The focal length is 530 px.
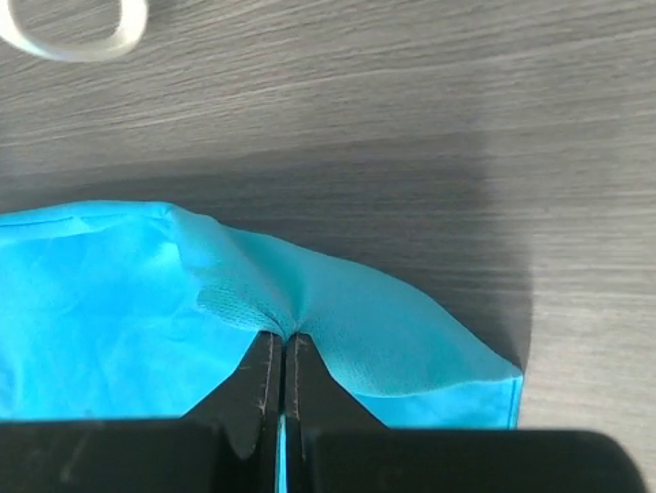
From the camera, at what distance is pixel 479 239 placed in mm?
264

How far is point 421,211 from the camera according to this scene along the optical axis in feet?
0.90

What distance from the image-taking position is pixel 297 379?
104mm

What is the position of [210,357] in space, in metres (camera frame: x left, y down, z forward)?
(0.080, 0.075, 0.355)

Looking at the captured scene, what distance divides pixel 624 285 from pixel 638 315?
0.58 inches

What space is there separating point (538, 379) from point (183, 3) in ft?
0.92

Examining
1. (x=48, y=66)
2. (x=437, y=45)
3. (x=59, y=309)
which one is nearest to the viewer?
(x=437, y=45)

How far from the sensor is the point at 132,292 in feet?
1.22

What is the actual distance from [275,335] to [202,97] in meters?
0.22

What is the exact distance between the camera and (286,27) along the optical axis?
11.19 inches

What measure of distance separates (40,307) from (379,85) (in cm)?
31.6

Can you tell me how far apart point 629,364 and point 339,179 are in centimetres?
16.4

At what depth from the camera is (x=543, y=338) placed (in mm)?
260

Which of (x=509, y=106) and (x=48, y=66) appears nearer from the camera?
(x=509, y=106)

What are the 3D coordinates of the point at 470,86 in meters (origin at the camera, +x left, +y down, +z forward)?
(-0.064, -0.073, 0.251)

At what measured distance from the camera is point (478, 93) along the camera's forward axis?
250mm

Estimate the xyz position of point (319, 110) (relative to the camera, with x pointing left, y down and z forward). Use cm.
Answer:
(0.5, -7.1, 28.6)

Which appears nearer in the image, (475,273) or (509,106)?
(509,106)

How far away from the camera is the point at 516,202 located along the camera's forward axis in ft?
0.83

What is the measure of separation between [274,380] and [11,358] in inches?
17.03

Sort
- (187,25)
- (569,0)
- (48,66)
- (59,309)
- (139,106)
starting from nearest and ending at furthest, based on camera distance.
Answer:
1. (569,0)
2. (187,25)
3. (139,106)
4. (48,66)
5. (59,309)

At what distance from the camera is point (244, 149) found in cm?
31.2

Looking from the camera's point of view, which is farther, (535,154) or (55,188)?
(55,188)
